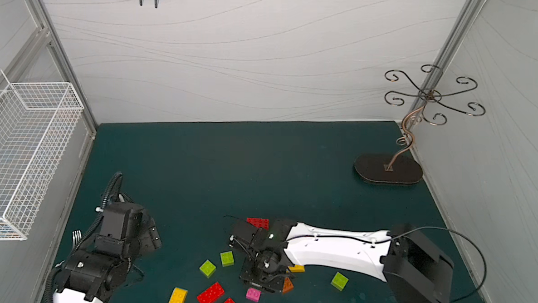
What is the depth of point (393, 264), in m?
0.465
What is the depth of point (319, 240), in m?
0.564
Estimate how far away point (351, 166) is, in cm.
112.2
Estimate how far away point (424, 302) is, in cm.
46.1
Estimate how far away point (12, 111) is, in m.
0.782
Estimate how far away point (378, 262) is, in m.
0.482
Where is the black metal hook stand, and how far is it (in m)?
(376, 167), 1.100 m
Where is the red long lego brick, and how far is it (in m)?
(208, 297), 0.826 m
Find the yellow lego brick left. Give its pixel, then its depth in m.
(178, 295), 0.832 m
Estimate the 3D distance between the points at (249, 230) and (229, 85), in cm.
60.9
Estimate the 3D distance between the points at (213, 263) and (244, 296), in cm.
12.1
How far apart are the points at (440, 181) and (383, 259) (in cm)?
77.7
